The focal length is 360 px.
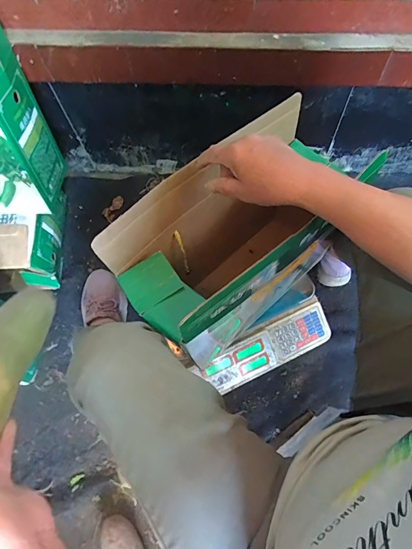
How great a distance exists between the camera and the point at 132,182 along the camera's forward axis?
0.974 meters

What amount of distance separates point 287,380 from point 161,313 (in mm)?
407

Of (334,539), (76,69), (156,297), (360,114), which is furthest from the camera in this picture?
(360,114)

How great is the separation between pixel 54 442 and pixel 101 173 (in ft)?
2.084

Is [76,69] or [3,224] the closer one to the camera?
[76,69]

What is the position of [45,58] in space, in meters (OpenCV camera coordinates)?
(-0.268, -0.363, 0.631)

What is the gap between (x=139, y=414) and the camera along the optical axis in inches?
13.94

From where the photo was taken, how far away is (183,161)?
0.908 meters

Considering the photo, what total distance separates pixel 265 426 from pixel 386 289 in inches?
17.83

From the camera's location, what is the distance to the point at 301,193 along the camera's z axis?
36.6cm

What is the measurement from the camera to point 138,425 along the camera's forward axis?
0.353 meters

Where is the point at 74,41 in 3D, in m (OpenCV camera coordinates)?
(-0.208, -0.373, 0.598)

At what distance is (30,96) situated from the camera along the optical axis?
2.177ft

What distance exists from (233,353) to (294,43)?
0.569m

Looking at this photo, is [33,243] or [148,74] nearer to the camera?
[148,74]

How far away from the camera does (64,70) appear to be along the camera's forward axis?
0.652 meters

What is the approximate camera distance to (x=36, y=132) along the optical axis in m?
0.681

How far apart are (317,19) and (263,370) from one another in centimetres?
63.6

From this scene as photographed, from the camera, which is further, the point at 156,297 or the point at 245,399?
the point at 245,399

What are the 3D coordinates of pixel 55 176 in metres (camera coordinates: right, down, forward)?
(-0.308, -0.202, 0.772)

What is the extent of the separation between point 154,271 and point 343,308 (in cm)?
50.1

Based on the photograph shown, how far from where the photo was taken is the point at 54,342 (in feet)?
2.699

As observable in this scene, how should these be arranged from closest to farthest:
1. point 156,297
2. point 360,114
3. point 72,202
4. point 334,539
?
point 334,539, point 156,297, point 360,114, point 72,202
